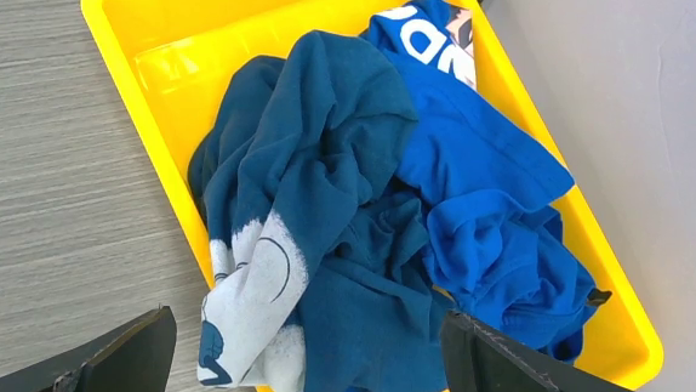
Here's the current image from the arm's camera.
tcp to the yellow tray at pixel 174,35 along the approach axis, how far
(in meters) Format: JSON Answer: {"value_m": 0.260}
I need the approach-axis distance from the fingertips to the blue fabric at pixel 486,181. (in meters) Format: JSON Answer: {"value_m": 0.136}
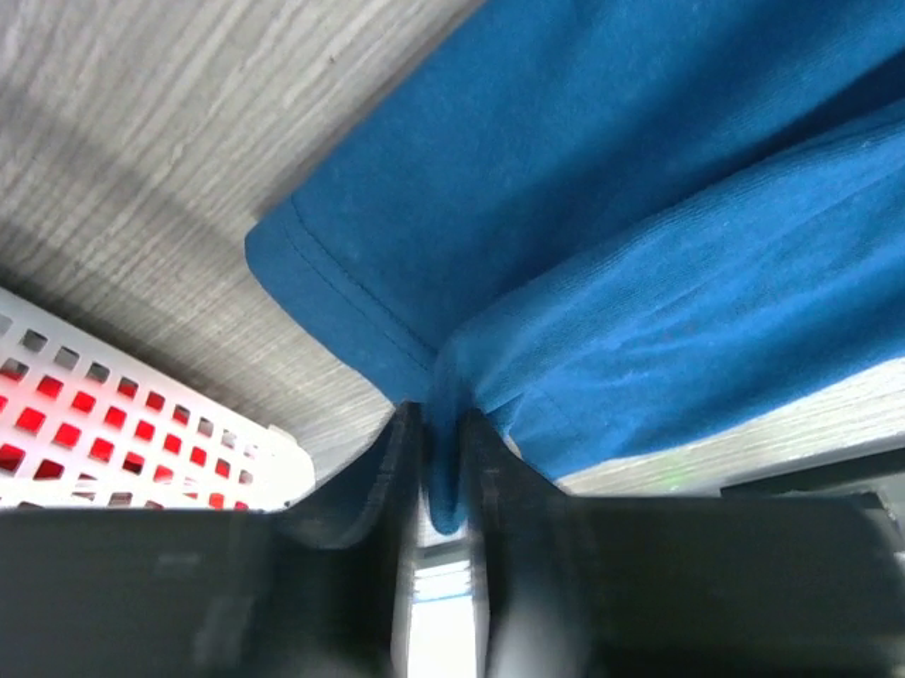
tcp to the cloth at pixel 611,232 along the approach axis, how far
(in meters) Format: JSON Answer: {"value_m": 0.036}
